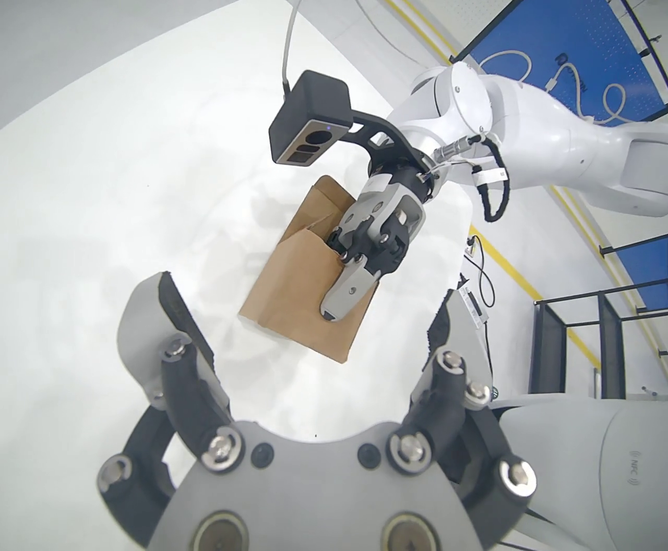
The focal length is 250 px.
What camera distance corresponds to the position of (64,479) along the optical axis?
0.550 ft

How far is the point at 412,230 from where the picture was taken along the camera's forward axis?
207 mm

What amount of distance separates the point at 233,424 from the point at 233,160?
313mm

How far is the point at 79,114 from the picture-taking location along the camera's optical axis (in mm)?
230

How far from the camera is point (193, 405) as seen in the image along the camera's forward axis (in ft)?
0.206

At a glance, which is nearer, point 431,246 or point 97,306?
point 97,306

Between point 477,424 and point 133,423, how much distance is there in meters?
0.254

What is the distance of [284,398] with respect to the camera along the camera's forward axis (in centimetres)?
27.0

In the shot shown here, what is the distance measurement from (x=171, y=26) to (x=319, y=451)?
160.3 cm

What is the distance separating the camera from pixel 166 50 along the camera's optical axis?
0.289m

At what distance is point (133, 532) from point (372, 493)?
5.7 centimetres

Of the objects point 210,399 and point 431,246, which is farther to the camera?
point 431,246

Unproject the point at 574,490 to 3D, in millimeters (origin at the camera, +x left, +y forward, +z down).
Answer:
(-326, 275, 268)

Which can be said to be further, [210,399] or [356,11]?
[356,11]

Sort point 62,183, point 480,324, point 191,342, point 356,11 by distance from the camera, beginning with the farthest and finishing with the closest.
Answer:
point 356,11
point 480,324
point 62,183
point 191,342

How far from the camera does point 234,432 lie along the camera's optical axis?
0.198 ft

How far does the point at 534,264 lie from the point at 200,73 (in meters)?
2.459

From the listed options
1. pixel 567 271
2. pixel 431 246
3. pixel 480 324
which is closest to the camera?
pixel 431 246

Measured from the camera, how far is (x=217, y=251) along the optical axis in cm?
27.0

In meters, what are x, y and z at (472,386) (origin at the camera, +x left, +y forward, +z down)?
(-0.049, 0.078, 0.034)

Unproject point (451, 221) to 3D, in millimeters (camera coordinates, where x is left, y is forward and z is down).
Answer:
(-275, 512, -121)

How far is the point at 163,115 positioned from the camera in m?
0.272

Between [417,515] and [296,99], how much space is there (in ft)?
0.629
